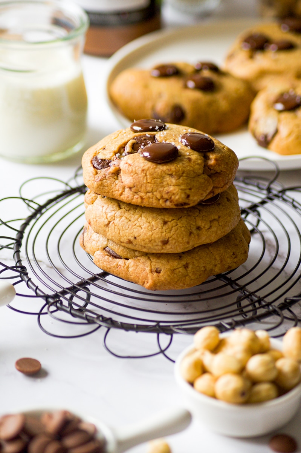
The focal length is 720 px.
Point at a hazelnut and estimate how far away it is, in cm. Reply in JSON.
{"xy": [233, 388], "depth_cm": 28.0}
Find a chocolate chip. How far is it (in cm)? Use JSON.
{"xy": [160, 152], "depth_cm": 34.3}
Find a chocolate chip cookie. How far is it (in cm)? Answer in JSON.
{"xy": [168, 263], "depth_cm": 35.3}
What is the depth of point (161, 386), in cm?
32.2
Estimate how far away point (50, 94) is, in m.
0.46
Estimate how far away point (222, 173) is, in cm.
35.1
